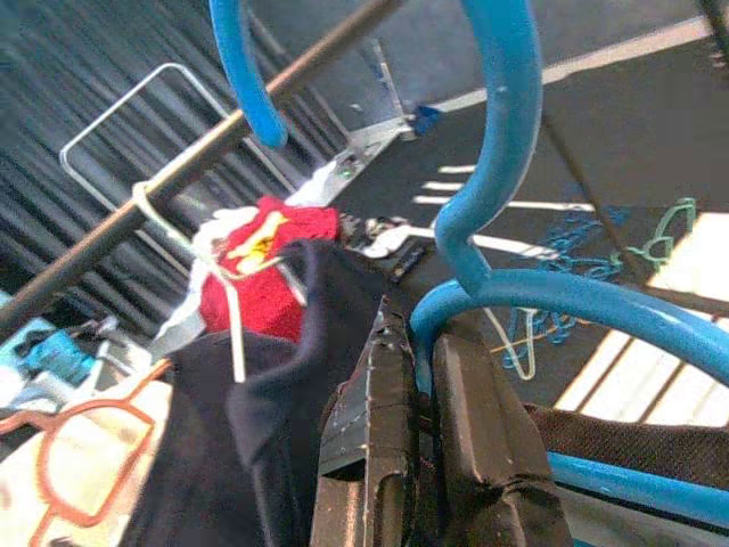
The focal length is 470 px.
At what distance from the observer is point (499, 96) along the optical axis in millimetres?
64

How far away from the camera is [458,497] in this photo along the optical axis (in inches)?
2.42

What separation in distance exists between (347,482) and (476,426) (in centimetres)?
2.0

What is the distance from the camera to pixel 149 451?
33.5cm

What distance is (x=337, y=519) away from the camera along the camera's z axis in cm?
6.2

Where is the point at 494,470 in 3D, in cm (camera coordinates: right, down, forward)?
(1.6, 2.6, 6.0)

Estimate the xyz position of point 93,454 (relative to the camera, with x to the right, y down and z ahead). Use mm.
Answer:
(-196, 129, 325)

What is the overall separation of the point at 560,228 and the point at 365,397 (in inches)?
51.60

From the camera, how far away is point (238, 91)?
111mm

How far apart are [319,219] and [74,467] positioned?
1.090 meters

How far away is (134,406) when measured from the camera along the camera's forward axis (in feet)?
1.155

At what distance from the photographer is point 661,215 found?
107.4cm

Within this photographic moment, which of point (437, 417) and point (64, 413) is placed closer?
point (437, 417)

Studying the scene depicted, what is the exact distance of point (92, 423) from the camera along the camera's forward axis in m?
0.339

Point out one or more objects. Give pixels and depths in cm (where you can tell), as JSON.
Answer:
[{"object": "blue plastic hanger", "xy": [501, 171]}, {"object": "dark clothes rail", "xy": [171, 194], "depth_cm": 35.4}]

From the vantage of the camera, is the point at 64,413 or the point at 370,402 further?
the point at 64,413

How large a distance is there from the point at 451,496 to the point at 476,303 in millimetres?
31

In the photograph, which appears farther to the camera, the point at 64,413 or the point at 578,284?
the point at 64,413
